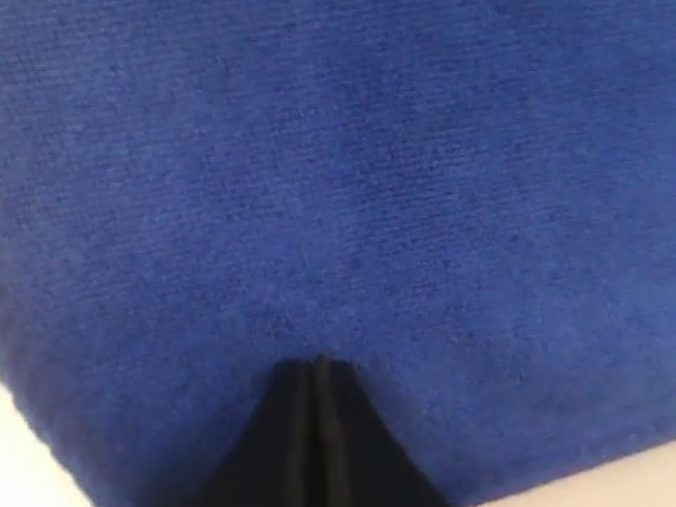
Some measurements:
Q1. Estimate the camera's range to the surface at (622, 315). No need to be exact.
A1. roughly 14 cm

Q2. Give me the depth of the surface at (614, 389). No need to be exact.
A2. roughly 14 cm

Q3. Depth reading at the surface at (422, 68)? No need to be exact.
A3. roughly 12 cm

